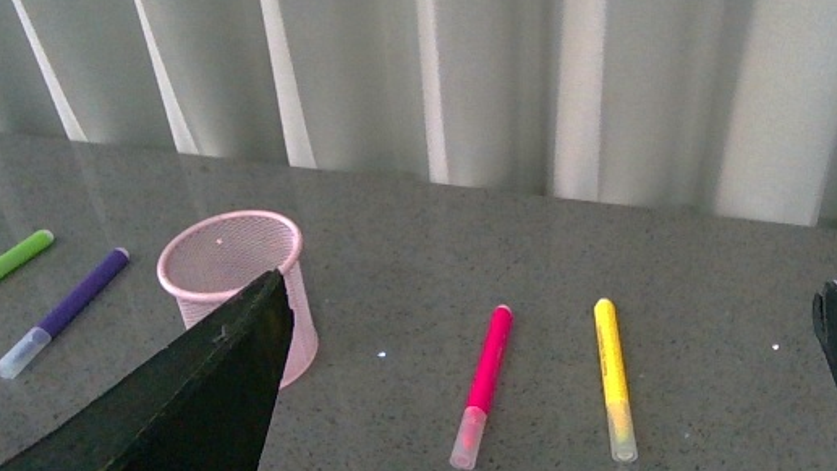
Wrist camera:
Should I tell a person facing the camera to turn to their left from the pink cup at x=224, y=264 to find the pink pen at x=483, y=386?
yes
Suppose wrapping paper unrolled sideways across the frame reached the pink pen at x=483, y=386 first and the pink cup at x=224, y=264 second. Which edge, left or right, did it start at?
right
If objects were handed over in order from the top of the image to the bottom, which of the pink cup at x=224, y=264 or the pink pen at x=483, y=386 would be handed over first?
the pink cup
